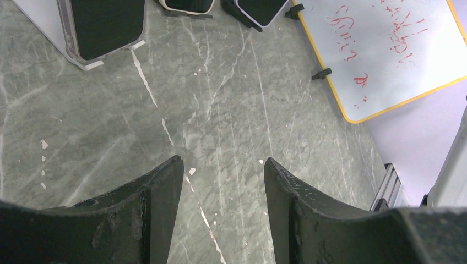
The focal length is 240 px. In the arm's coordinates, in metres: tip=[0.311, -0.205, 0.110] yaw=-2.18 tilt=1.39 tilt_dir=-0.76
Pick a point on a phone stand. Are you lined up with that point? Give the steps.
Phone stand: at (41, 11)
Where the gripper would land if it went straight down: (154, 188)
Gap right in the image ≈ -0.124 m
Gap up in the image ≈ 0.127 m
Image right, in the arm's axes = (cos(yaw), sin(yaw)) = (cos(-2.18), sin(-2.18)) = (-0.572, -0.820)
Image up, in the arm's axes = (-sin(yaw), cos(yaw)) = (0.820, -0.572)
Move = gap right × image right + gap up × image up = -0.124 × (-0.572, -0.820) + 0.127 × (0.820, -0.572) = (0.175, 0.029) m
Goal = tip + move = (0.311, -0.205) + (0.175, 0.029) = (0.486, -0.176) m
Length of the move = √(0.175² + 0.029²) = 0.177 m
Lined up (within 0.02 m)? 0.177 ≥ 0.02, so no
